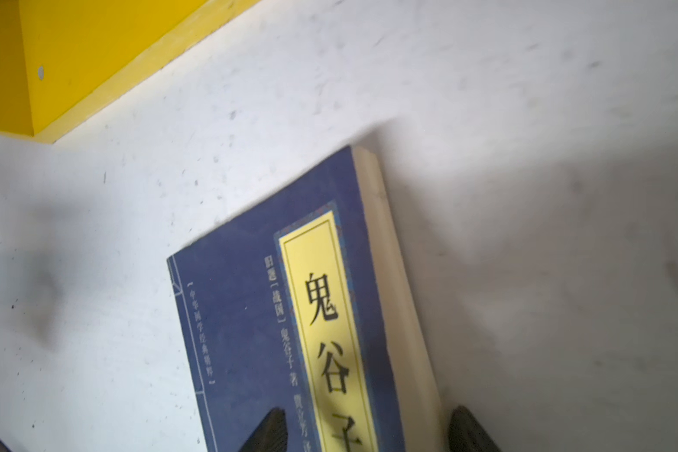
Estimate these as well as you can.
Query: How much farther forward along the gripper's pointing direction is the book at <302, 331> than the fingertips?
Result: 2.2 cm.
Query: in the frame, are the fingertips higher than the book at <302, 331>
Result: Nope.
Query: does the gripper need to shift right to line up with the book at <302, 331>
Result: Nope.
